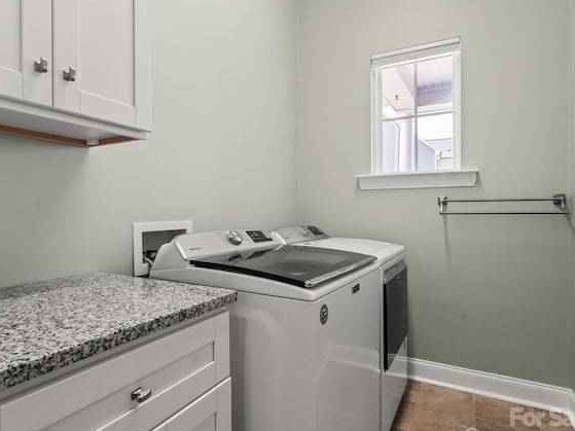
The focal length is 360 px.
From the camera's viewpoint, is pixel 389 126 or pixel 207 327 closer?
pixel 207 327

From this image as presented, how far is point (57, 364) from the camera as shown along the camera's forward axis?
23.0 inches

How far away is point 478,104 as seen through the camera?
2.15m

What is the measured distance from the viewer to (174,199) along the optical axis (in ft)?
5.28

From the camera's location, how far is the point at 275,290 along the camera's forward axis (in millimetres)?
1084

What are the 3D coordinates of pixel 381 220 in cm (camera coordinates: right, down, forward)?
(63, 4, 241)

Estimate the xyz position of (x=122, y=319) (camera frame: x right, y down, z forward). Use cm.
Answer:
(-35, 22, 76)

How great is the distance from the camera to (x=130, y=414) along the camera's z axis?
0.73 m

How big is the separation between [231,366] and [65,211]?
2.53 feet

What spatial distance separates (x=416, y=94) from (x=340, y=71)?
543 mm

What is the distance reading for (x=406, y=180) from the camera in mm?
2312

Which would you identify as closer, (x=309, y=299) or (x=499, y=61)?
(x=309, y=299)

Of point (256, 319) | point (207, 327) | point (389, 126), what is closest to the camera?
point (207, 327)

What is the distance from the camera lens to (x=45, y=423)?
58 cm

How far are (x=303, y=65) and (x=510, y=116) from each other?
1429 millimetres

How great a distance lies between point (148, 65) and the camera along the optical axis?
1.14 meters

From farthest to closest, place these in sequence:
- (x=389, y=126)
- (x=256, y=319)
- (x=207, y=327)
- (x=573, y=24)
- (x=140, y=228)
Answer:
(x=389, y=126) > (x=573, y=24) > (x=140, y=228) > (x=256, y=319) > (x=207, y=327)

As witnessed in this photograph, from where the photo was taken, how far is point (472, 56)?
7.08ft

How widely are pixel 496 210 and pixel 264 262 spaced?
1545mm

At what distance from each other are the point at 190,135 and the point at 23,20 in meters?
0.90

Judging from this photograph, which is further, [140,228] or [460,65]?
[460,65]

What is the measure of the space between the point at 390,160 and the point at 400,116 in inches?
12.1

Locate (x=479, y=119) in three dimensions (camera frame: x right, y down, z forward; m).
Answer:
(1.15, -0.57, 2.14)
